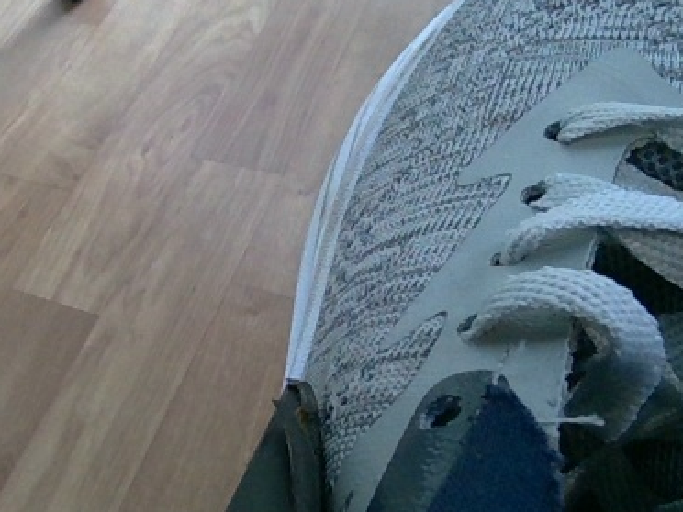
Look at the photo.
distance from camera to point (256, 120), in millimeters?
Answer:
Maybe 756mm.
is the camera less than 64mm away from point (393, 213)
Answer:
No
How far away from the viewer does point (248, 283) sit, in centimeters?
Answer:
Estimated at 65.5cm.
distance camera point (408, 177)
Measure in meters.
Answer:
About 0.120m.
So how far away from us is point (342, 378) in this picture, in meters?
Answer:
Looks like 0.094m.
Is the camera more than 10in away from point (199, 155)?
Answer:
Yes
